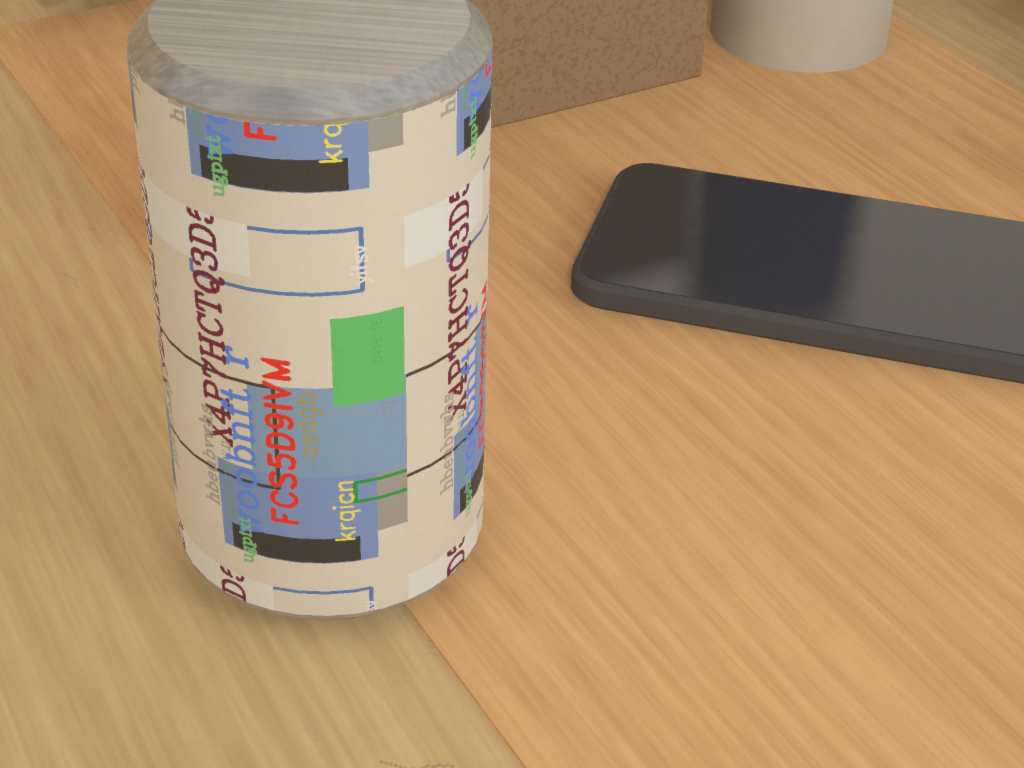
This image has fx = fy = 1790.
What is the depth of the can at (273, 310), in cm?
34.6
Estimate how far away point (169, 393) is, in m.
0.356
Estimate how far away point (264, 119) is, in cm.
30.0
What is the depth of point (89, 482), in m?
0.408
